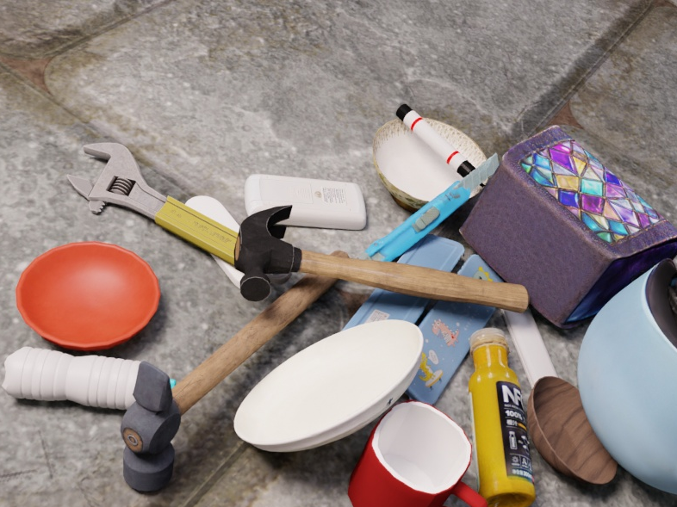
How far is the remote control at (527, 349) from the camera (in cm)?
86.8
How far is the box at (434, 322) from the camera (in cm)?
84.4
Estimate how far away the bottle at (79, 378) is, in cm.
68.7
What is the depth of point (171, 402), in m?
0.72
